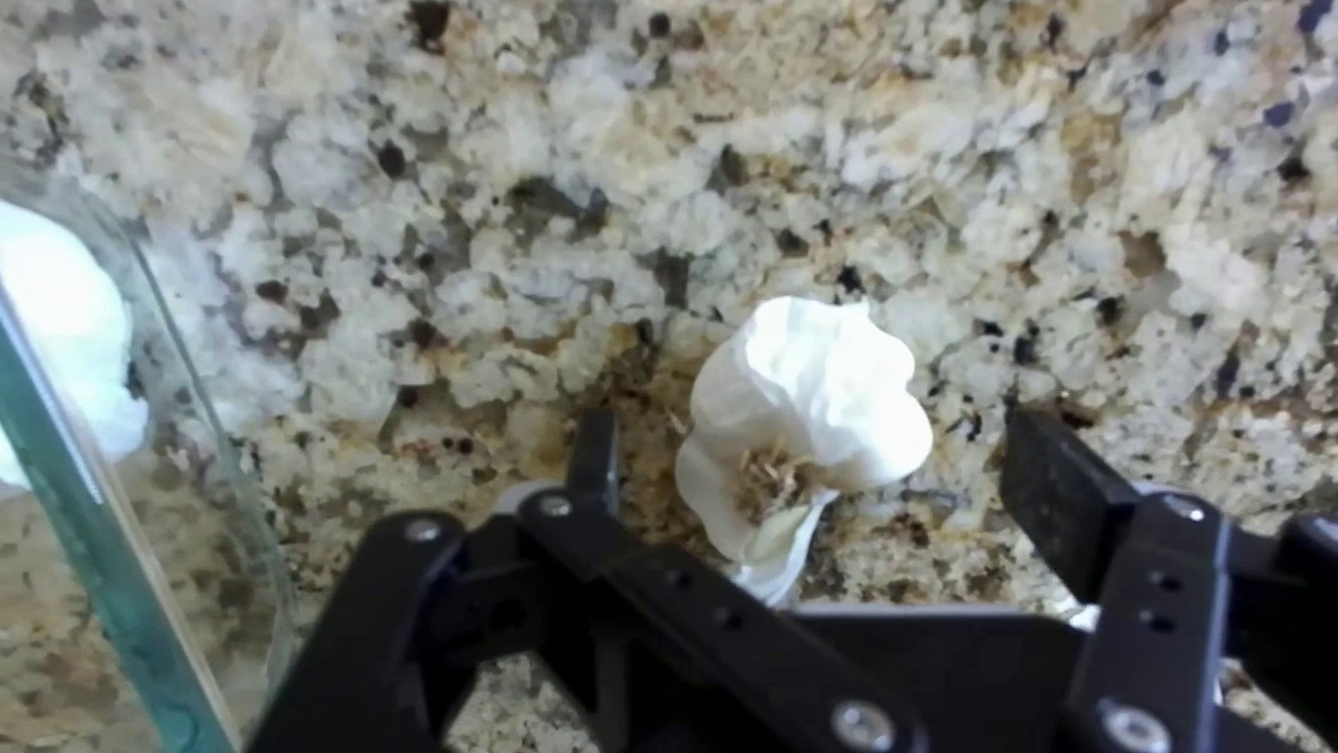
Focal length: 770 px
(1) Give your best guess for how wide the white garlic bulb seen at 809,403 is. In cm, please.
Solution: About 3.7 centimetres.
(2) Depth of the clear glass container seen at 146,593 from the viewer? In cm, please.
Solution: That's 12.3 centimetres.
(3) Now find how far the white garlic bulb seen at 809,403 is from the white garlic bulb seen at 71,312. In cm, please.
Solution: Roughly 14.1 centimetres.
